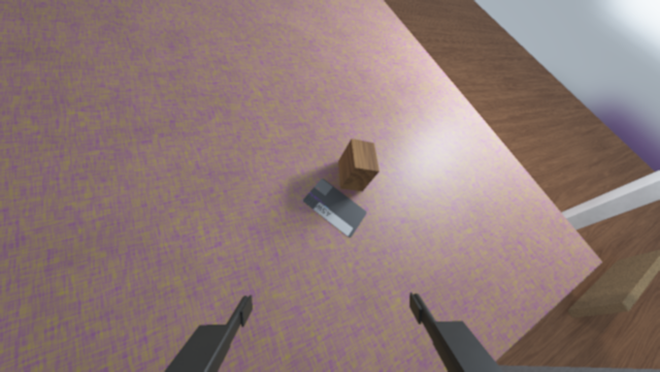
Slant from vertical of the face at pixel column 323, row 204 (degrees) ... 90
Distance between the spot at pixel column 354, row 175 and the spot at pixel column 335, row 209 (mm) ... 56
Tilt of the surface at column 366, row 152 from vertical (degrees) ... 90
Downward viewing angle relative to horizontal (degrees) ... 53
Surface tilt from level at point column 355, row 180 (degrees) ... 90
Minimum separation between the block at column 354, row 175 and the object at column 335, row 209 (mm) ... 5
